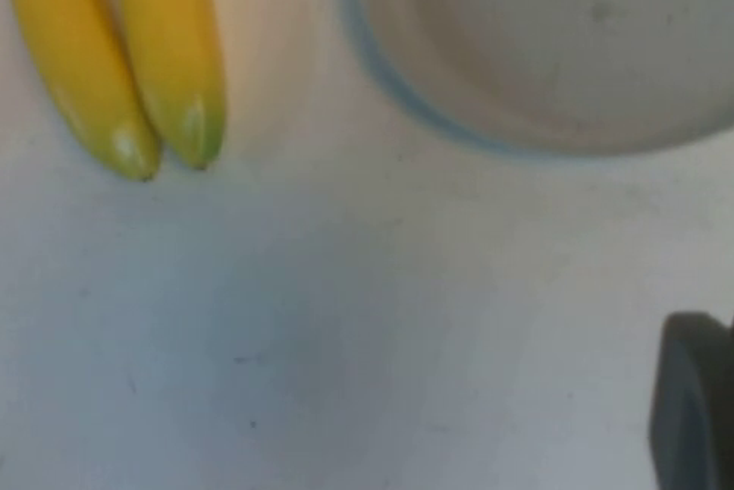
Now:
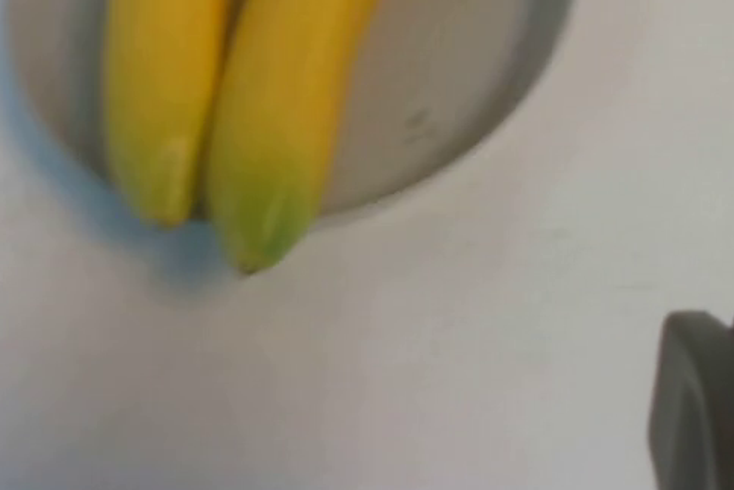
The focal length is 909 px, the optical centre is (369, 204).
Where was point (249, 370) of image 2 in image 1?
[608, 268]
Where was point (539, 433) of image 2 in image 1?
out of view
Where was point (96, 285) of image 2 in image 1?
[464, 201]
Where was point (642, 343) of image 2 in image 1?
out of view
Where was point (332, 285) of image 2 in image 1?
[678, 184]
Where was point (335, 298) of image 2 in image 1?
[682, 196]
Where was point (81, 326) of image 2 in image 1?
[458, 237]
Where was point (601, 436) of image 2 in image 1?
out of view
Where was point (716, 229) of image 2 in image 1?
out of view
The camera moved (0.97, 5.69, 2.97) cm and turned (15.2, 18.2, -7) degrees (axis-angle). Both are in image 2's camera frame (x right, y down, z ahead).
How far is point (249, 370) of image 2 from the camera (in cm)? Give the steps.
In image 1: (608, 268)
Lens distortion: small
Without the rotation = (608, 268) rotated by (-15.2, -18.2, 7) degrees = (293, 529)
Parallax in y = 529 - 370 = 159 px
Pixels from centre = 529 - 204 = 325 px
Depth = (focal length · move down - pixels from centre · move ahead) / parallax = (909 · 5.69 - 325 · 2.97) / 159 = (5172.21 - 965.25) / 159 = 4206.96 / 159 = 26.5 cm
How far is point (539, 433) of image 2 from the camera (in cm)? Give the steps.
In image 1: out of view, so can't triangulate
Depth ≈ 26.1 cm
